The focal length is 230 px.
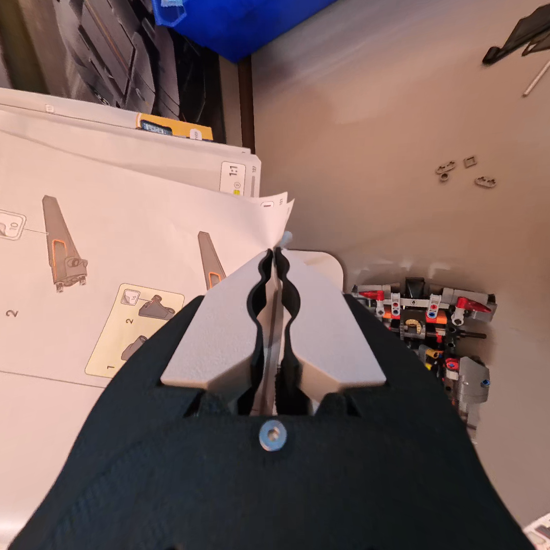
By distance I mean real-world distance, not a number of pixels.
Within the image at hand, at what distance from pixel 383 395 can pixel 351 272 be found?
0.760 ft

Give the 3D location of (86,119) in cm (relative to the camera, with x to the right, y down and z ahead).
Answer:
(-12.1, -10.0, 14.8)

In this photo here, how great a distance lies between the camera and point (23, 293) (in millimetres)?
132

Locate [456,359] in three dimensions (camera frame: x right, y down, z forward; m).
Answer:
(0.174, 0.081, 0.221)

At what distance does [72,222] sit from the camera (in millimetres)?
141

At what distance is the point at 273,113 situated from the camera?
28.2 cm

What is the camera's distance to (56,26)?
0.569ft

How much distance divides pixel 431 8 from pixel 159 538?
1.135 feet

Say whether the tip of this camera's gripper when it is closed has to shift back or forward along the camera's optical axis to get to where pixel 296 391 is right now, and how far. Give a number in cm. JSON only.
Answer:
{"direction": "forward", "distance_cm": 6.7}

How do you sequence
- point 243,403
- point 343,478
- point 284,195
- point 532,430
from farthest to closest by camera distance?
point 532,430 > point 284,195 > point 243,403 > point 343,478

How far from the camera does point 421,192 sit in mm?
229

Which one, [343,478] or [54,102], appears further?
[54,102]

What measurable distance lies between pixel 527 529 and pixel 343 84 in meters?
0.515

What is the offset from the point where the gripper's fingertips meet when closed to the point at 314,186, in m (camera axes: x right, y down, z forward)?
(0.048, -0.091, 0.126)

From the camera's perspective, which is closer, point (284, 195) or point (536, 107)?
point (284, 195)

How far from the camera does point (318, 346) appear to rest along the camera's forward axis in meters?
0.073

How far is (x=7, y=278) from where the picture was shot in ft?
0.431

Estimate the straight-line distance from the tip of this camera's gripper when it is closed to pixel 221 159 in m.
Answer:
0.081

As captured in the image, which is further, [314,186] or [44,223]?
[314,186]

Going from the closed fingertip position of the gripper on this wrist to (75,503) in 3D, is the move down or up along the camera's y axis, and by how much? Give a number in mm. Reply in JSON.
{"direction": "down", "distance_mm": 56}

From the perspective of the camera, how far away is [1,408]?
4.83 inches

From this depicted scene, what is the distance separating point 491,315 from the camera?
0.199m

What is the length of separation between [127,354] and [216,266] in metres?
0.073

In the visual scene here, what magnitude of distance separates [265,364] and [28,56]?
0.890 feet

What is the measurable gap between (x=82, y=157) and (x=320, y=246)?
23.4 centimetres

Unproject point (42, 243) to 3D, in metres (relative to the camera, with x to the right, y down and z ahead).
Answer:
(-0.138, -0.019, 0.137)

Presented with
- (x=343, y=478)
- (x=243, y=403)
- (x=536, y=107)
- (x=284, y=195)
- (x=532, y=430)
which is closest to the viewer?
(x=343, y=478)
